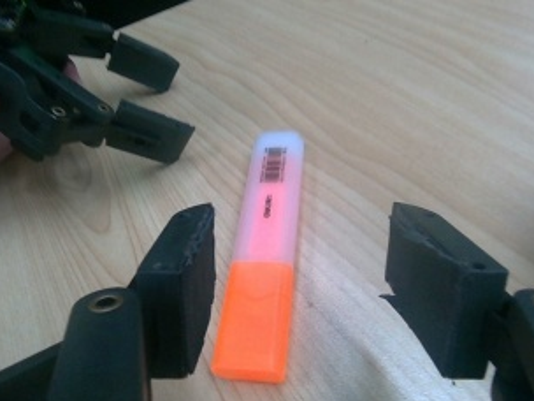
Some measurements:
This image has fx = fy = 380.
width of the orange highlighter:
2.3 cm
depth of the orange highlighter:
12.4 cm
